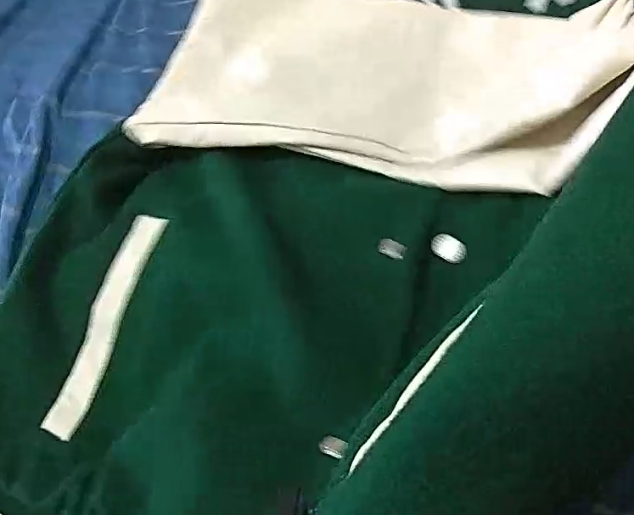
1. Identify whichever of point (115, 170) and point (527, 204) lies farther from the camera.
point (115, 170)
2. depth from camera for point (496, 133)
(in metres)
0.328
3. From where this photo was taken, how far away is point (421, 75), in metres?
0.374
